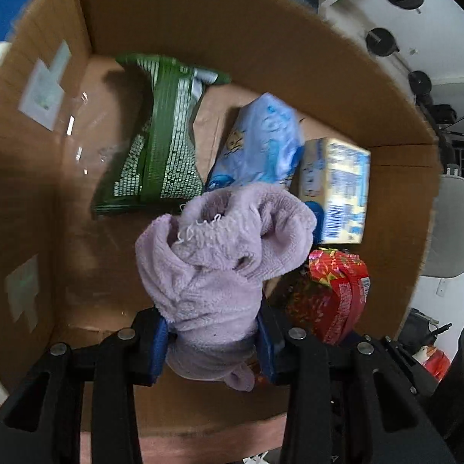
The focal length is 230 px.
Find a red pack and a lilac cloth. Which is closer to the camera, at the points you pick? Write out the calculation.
Red pack: at (326, 302), depth ≈ 14.4 cm
Lilac cloth: at (204, 262), depth ≈ 8.3 cm
Comparison: 8.3 < 14.4
Closer to the camera: lilac cloth
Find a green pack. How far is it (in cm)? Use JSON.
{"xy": [158, 172], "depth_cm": 12.6}
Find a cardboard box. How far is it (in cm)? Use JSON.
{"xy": [335, 168], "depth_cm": 15.9}
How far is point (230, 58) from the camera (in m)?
0.135
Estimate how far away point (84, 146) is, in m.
0.141
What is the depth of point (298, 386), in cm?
5.2
